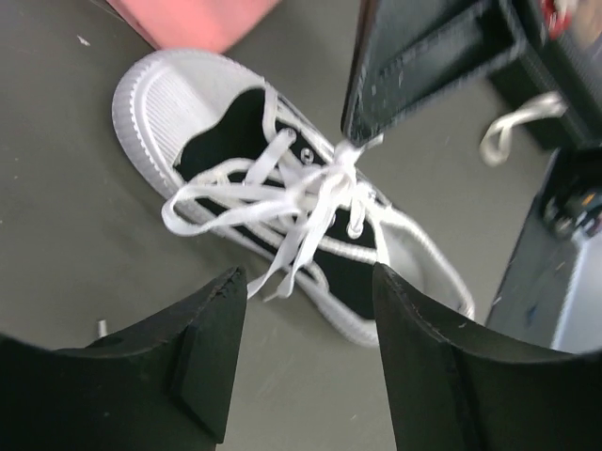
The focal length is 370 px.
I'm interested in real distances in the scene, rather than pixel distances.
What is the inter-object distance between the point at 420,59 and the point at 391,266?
0.489 feet

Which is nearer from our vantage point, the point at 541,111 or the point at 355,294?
the point at 355,294

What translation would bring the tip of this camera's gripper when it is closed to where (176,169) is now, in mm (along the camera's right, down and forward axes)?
(-68, -48, 39)

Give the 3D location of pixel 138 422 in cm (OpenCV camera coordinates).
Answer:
(-2.9, 3.4, 6.3)

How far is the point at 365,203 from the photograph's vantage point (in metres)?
0.195

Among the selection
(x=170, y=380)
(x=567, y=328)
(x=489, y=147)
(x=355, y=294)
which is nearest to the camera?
(x=170, y=380)

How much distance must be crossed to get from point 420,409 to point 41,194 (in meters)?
0.202

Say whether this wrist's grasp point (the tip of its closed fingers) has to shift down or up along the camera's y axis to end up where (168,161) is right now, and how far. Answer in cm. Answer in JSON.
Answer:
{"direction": "up", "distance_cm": 5.2}

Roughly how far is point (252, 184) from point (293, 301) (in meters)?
0.103

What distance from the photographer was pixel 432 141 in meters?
0.348

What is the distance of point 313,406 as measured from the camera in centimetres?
26.2

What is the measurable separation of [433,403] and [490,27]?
0.146m

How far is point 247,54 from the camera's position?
25.4 centimetres

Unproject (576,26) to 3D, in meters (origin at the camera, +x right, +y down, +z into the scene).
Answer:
(0.258, -0.191, 0.348)

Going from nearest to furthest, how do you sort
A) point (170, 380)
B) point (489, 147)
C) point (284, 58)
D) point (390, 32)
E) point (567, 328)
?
point (170, 380), point (390, 32), point (284, 58), point (489, 147), point (567, 328)

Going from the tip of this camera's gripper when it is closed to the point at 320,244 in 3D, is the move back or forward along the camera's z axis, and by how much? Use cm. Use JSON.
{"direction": "forward", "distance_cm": 4.6}

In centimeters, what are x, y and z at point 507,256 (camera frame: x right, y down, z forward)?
(22.1, 3.3, 40.0)

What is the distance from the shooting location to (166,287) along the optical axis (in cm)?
21.6

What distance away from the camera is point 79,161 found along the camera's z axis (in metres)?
0.197

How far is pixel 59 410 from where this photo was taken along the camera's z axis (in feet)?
0.150

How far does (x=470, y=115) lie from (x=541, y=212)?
158 mm

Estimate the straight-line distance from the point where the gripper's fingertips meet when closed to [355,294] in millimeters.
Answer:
69

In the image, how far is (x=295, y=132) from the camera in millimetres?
218

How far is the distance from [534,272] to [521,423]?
44.3cm

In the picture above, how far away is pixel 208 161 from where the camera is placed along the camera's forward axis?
0.193m

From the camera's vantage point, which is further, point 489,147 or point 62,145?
point 489,147
